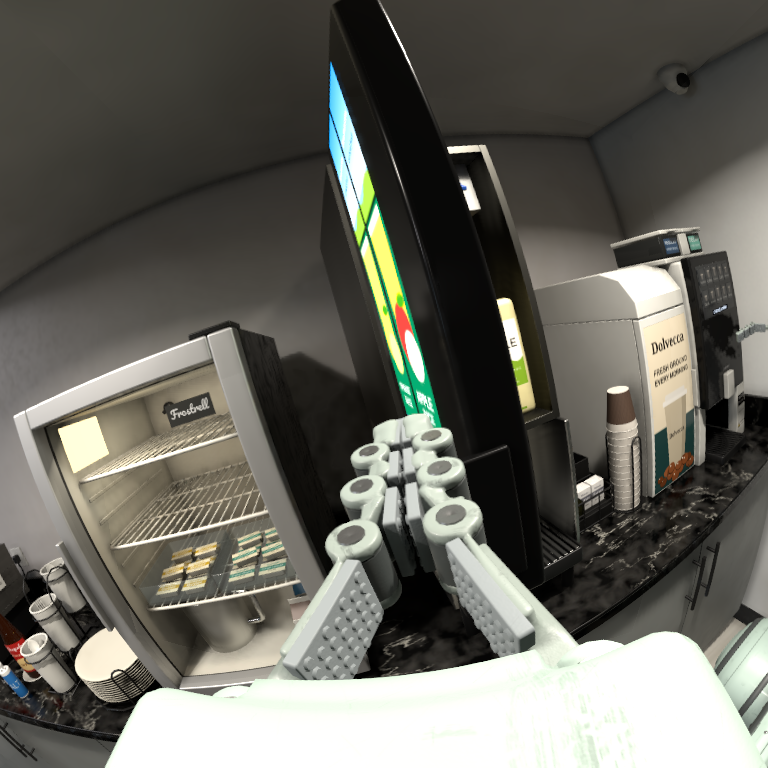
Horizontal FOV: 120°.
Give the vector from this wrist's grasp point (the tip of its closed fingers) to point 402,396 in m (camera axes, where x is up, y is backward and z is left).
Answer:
(0.015, -0.280, -0.012)

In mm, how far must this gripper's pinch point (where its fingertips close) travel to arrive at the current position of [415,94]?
216

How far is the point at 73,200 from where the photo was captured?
0.612 meters

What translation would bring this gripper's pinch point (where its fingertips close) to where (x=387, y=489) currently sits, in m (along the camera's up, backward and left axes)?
(-0.002, 0.039, 0.008)

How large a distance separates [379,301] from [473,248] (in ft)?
0.637

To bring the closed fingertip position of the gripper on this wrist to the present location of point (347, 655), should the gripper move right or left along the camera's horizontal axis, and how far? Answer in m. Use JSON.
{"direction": "left", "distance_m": 0.018}

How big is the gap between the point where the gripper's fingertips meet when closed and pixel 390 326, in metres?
0.233

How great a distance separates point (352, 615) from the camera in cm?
7.2

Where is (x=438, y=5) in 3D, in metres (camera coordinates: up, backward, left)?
(0.695, -0.409, -0.100)

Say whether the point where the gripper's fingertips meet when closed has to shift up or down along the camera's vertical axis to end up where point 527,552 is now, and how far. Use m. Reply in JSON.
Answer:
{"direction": "down", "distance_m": 0.088}

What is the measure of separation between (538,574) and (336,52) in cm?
42.7

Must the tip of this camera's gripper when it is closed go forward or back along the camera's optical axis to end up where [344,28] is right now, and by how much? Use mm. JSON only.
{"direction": "forward", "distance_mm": 22}

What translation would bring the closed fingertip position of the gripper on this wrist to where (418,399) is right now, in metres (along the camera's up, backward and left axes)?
(0.016, -0.185, -0.022)

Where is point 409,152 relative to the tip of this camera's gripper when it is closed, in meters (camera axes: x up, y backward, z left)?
(0.166, -0.039, -0.005)

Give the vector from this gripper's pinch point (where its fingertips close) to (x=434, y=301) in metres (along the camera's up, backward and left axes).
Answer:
(0.076, -0.054, -0.019)

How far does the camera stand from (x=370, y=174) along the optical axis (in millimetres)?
242

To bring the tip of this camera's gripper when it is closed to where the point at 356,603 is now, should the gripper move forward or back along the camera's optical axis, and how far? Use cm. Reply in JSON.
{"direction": "back", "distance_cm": 7.1}

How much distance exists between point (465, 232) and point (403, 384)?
8.56 inches

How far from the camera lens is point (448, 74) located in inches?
25.75

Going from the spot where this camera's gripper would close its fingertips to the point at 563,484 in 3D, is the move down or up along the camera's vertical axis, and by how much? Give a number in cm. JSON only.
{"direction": "down", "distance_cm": 15.1}
